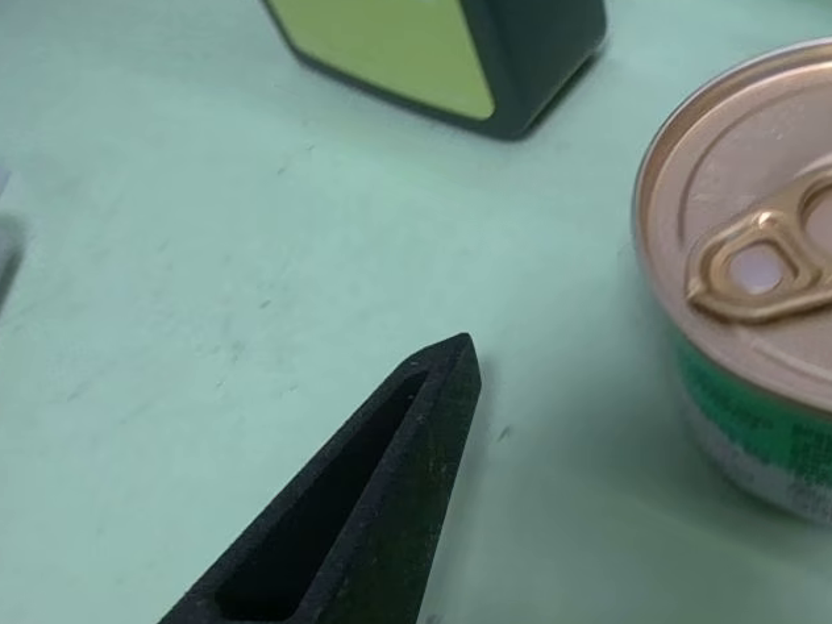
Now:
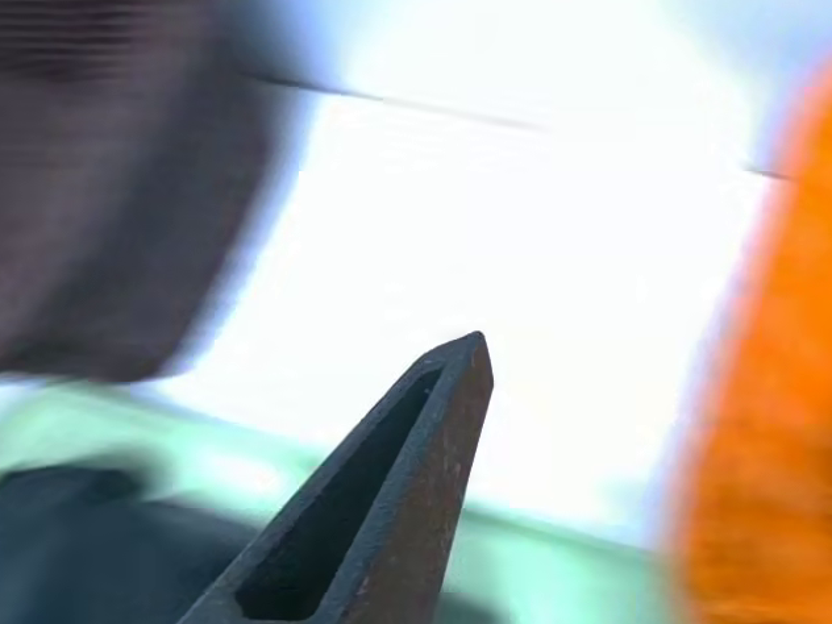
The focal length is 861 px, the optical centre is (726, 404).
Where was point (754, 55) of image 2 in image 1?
out of view
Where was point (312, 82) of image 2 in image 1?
out of view
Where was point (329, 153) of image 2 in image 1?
out of view
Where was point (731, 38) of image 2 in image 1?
out of view
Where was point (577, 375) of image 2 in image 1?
out of view
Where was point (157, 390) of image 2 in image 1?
out of view
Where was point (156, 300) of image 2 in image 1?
out of view
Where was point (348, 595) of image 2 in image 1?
on the gripper
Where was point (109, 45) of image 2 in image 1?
out of view
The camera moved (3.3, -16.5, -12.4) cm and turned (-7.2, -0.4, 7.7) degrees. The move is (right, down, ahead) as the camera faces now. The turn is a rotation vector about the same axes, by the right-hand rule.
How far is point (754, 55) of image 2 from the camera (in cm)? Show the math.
Same point in image 1: out of view, so can't triangulate
Depth: about 31.6 cm
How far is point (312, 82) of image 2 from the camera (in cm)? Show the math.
Same point in image 1: out of view, so can't triangulate
Depth: about 41.8 cm
